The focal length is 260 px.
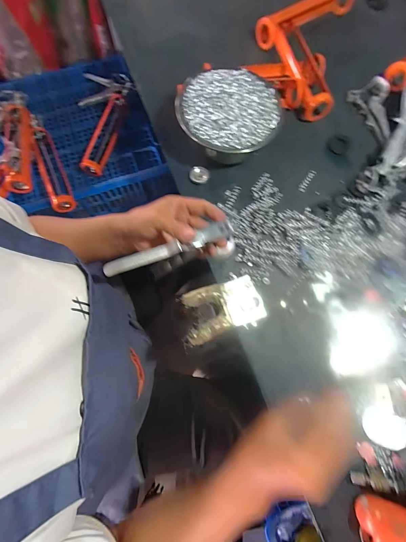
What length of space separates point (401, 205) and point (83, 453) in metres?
0.624

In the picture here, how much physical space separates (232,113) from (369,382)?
49.6 centimetres

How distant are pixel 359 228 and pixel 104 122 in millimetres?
736

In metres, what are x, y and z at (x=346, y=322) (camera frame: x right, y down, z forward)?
(0.238, 0.085, 0.433)

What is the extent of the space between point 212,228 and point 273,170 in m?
0.258

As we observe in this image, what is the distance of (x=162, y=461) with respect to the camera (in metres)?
0.492

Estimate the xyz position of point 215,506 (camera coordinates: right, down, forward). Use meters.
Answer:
(0.013, 0.246, 0.272)

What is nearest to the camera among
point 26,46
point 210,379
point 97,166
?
point 210,379

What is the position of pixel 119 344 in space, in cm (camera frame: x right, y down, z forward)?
(-10.7, 9.3, 33.2)

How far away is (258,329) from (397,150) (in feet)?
1.402

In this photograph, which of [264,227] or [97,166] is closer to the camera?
[264,227]

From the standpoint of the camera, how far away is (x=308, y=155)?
0.526 m

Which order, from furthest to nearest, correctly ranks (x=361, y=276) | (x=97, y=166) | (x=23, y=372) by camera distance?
(x=97, y=166) → (x=361, y=276) → (x=23, y=372)

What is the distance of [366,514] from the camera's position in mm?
350

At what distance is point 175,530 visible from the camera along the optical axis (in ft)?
0.907

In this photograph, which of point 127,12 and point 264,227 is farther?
point 127,12

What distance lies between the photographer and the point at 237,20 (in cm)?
90.2

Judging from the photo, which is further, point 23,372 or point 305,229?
point 305,229

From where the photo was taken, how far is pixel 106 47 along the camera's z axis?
850 mm

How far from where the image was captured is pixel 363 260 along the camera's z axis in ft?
1.495

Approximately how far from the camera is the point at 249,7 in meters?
0.853

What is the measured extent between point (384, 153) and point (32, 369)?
2.090 feet

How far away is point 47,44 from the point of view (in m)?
0.816
